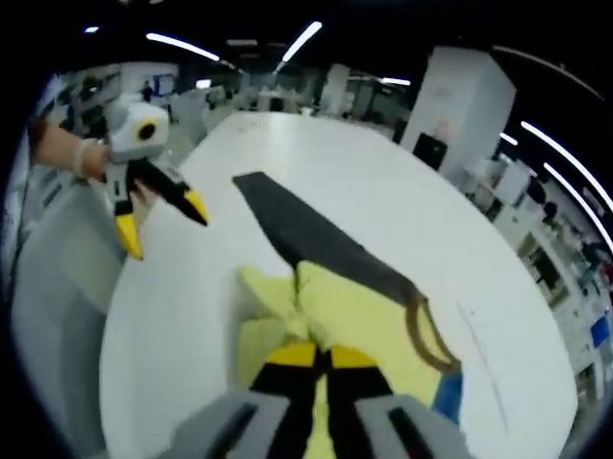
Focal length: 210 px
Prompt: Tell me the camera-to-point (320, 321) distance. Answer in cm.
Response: 22.6

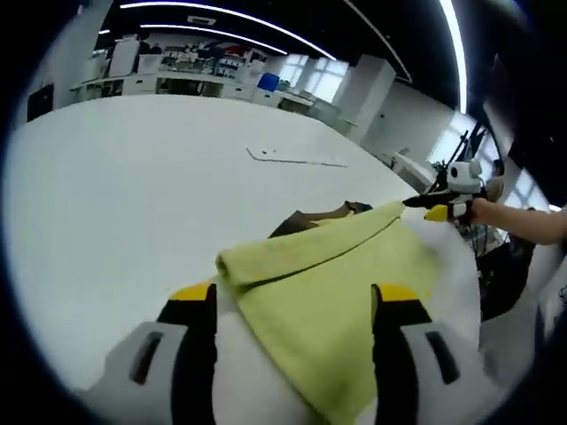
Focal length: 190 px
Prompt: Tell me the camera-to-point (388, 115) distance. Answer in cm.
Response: 433.1

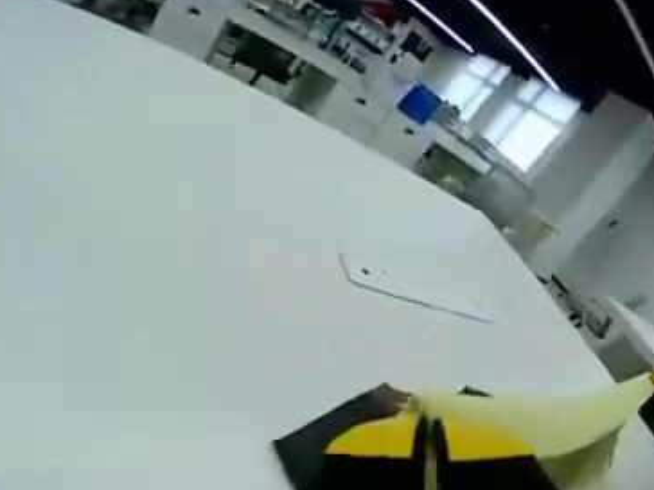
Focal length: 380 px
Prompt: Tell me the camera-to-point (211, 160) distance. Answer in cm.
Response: 48.8

